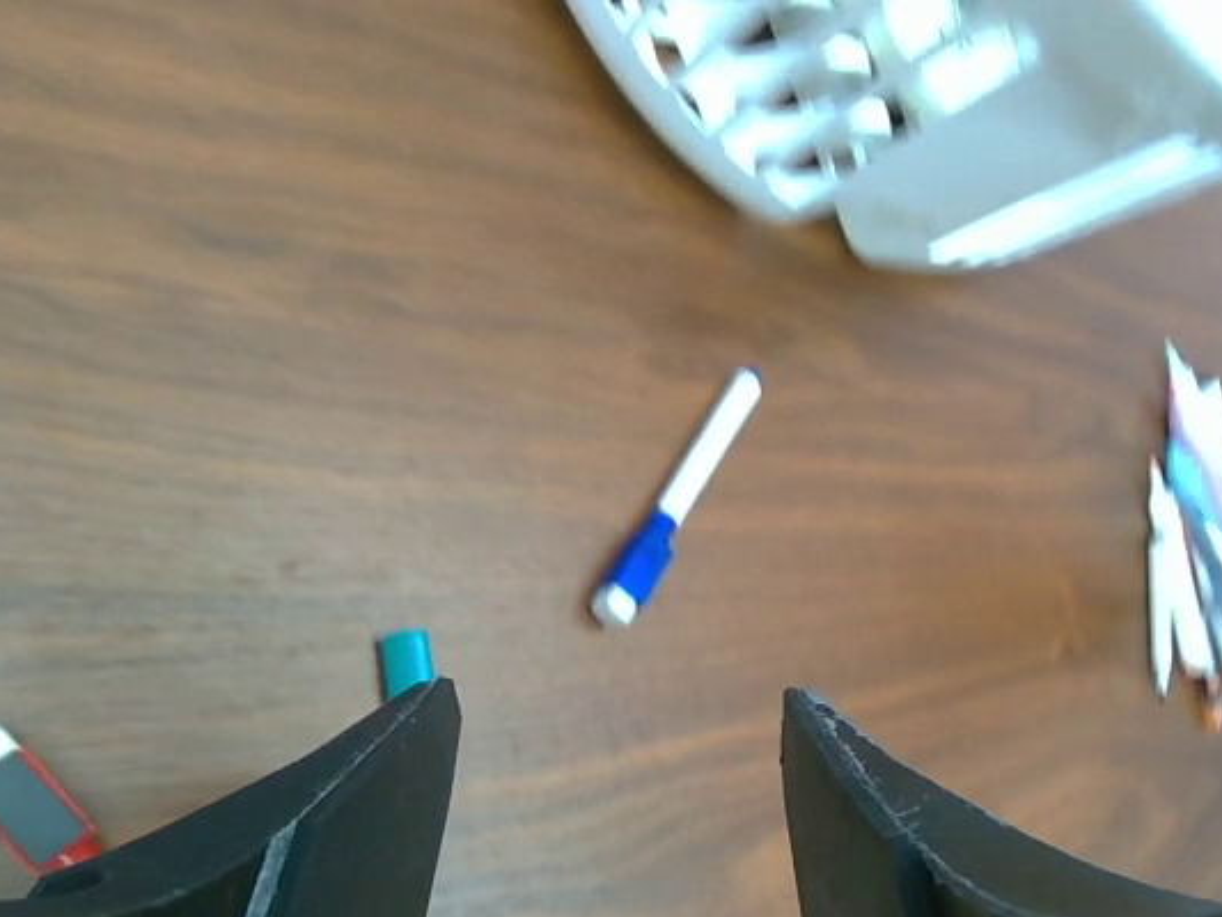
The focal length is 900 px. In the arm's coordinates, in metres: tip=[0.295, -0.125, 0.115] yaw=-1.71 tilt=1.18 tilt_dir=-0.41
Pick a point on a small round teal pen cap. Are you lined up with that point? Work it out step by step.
Small round teal pen cap: pixel (404, 647)
Where the gripper would land if lowered straight down: (410, 736)
Error right in the image ≈ -0.005 m
Error up in the image ≈ 0.023 m
Image right, in the arm's axes = (cos(yaw), sin(yaw)) = (cos(-1.71), sin(-1.71)) = (-0.139, -0.990)
Image up, in the arm's axes = (-sin(yaw), cos(yaw)) = (0.990, -0.139)
Move = error right * image right + error up * image up = -0.005 * (-0.139, -0.990) + 0.023 * (0.990, -0.139) = (0.023, 0.002) m
New position = tip + move = (0.295, -0.125) + (0.023, 0.002) = (0.318, -0.123) m
Distance to move = sqrt(0.023^2 + 0.002^2) = 0.023 m
Lined up (within 0.02 m)? 0.023 >= 0.02, so no
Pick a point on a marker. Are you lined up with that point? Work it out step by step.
Marker: pixel (629, 585)
Where the gripper would land if lowered straight down: (410, 736)
Error right in the image ≈ 0.059 m
Error up in the image ≈ 0.046 m
Image right, in the arm's axes = (cos(yaw), sin(yaw)) = (cos(-1.71), sin(-1.71)) = (-0.139, -0.990)
Image up, in the arm's axes = (-sin(yaw), cos(yaw)) = (0.990, -0.139)
Move = error right * image right + error up * image up = 0.059 * (-0.139, -0.990) + 0.046 * (0.990, -0.139) = (0.037, -0.065) m
New position = tip + move = (0.295, -0.125) + (0.037, -0.065) = (0.332, -0.190) m
Distance to move = sqrt(0.037^2 + (-0.065)^2) = 0.075 m
Lined up (within 0.02 m)? 0.075 >= 0.02, so no
